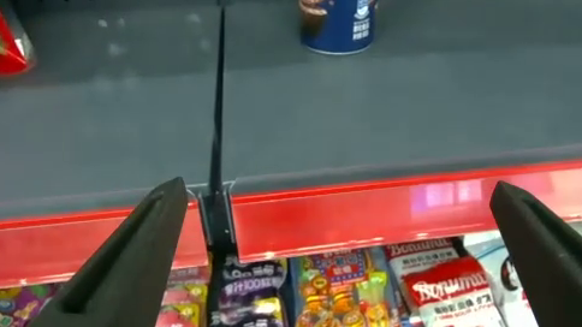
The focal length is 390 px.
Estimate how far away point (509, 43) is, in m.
0.34
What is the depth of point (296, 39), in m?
0.35
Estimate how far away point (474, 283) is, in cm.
59.2
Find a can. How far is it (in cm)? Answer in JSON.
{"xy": [338, 7], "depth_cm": 30.7}
